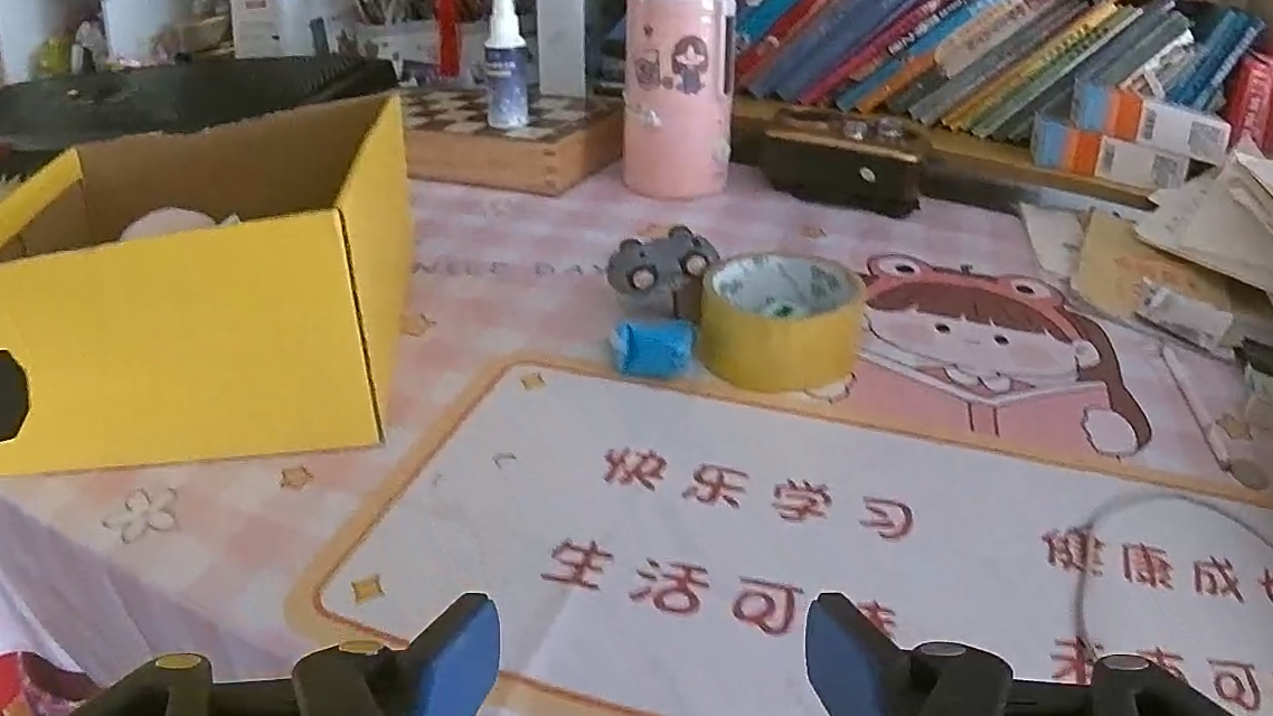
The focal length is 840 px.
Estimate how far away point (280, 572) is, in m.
0.312
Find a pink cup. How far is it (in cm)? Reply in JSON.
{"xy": [679, 91], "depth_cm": 60.1}
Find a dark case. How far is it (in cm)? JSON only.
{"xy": [847, 161], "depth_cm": 62.8}
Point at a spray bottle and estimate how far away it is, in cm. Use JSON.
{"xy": [506, 63], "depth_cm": 62.5}
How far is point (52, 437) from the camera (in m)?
0.341
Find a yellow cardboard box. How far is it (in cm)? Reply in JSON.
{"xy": [176, 351], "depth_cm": 32.9}
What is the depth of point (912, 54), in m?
0.706
